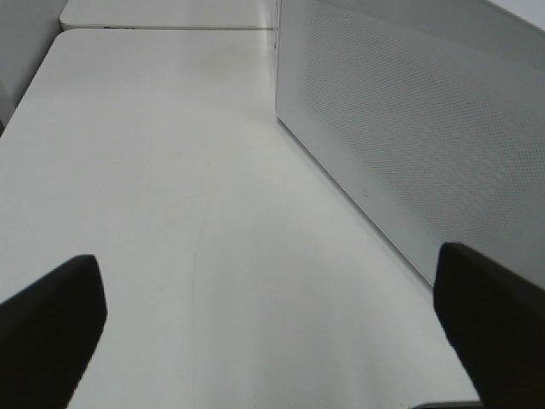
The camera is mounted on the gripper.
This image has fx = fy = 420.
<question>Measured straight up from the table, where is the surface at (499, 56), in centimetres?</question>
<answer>Its height is 22.7 cm.</answer>
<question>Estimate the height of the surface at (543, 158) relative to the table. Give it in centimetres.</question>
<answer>Its height is 18.8 cm.</answer>
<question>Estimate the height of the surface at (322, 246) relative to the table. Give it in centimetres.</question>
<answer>It's 0.0 cm up.</answer>
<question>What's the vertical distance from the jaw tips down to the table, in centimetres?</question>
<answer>The tips are 24.9 cm up.</answer>
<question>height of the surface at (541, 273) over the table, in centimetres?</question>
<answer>Its height is 11.9 cm.</answer>
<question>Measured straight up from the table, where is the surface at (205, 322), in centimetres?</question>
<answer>Its height is 0.0 cm.</answer>
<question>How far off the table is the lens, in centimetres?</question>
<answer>It's 36.1 cm up.</answer>
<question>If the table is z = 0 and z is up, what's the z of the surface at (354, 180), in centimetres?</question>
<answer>Its height is 3.2 cm.</answer>
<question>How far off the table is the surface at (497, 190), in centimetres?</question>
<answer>It's 14.7 cm up.</answer>
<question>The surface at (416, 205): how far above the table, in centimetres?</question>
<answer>It's 7.5 cm up.</answer>
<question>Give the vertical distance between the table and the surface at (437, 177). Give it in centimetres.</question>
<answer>It's 11.8 cm up.</answer>
